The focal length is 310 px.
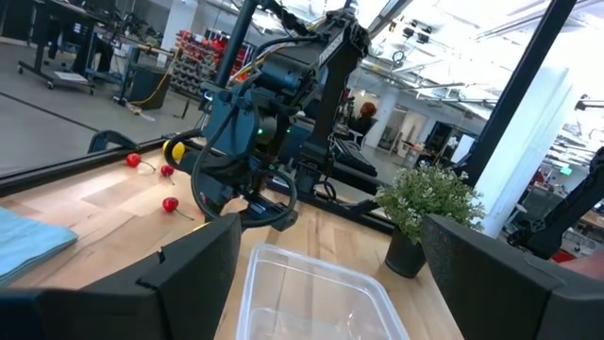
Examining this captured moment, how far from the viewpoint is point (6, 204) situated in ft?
1.186

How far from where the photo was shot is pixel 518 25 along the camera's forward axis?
3.531m

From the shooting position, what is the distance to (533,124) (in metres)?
3.020

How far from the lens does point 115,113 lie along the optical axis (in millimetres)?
3178

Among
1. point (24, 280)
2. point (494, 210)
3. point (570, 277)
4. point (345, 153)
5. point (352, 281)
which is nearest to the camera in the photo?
point (570, 277)

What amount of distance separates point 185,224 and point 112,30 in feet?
13.075

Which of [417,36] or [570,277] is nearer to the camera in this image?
[570,277]

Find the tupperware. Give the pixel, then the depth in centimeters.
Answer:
(316, 293), 40.3 centimeters

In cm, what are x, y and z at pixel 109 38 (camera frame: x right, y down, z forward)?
(-228.4, -157.9, 354.5)

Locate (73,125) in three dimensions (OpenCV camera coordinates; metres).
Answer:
(-1.959, -0.405, 2.557)

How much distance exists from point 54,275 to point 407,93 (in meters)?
4.732

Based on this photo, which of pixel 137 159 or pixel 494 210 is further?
pixel 494 210

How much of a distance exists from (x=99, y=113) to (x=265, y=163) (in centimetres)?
331.9

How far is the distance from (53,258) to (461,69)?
491.5 cm

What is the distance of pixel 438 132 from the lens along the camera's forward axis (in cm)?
424.2

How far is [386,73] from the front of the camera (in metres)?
4.513

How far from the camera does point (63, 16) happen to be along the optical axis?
328.0 cm

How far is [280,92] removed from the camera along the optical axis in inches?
14.47
